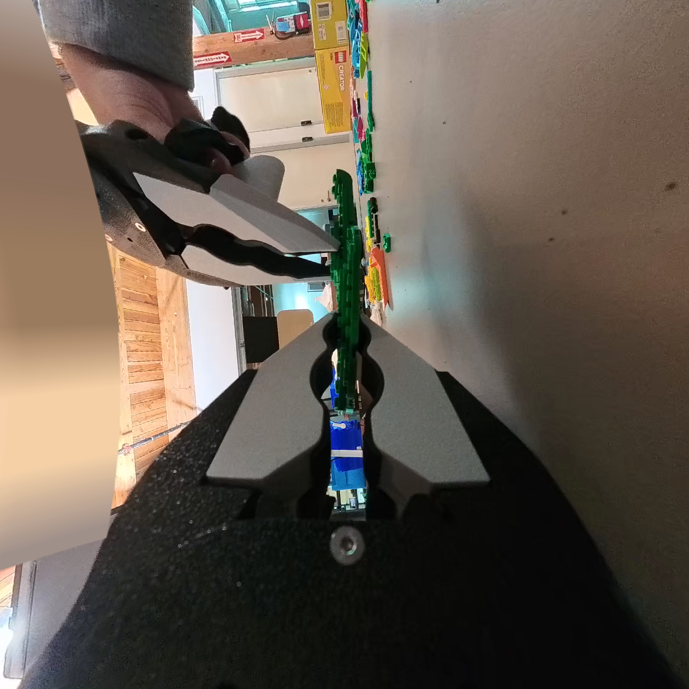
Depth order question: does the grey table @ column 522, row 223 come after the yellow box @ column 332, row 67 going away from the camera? no
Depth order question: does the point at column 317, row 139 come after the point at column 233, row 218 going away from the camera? yes
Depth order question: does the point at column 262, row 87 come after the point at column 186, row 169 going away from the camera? yes
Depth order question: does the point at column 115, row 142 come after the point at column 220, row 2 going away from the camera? no
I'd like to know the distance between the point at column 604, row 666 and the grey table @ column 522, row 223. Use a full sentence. The Euclidean distance from the point at column 604, row 666 to the grey table @ column 522, row 223 measures 7.7 centimetres.
